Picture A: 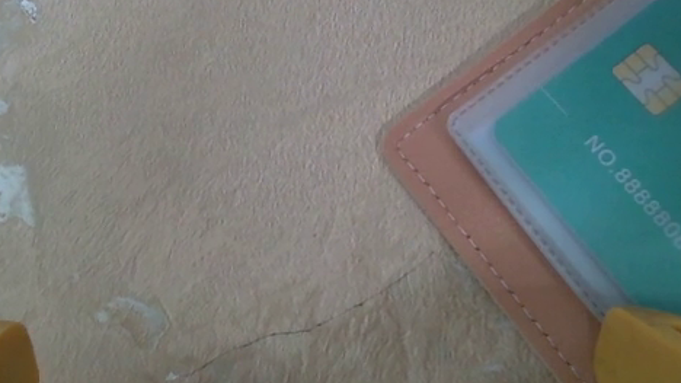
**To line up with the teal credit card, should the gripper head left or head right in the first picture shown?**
right

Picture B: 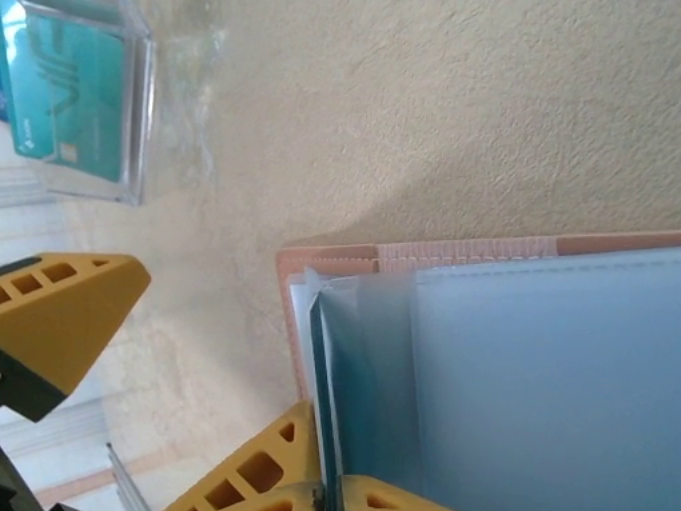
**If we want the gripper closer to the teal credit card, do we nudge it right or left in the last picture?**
left

